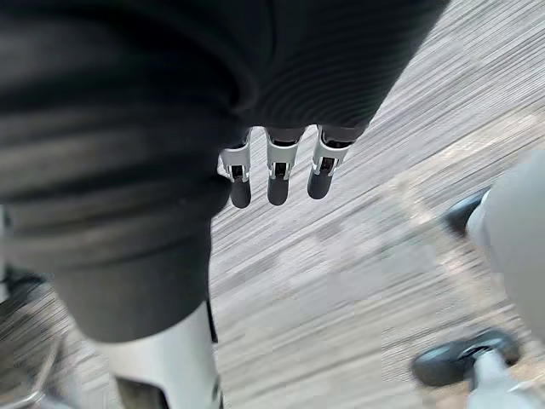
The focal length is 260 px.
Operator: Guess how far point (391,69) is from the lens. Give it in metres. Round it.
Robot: The camera is separated from point (391,69) by 0.06 meters.
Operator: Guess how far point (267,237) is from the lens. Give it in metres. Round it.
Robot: The camera is separated from point (267,237) by 0.62 meters.
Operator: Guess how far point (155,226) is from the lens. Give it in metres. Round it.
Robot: The camera is separated from point (155,226) by 0.05 meters.
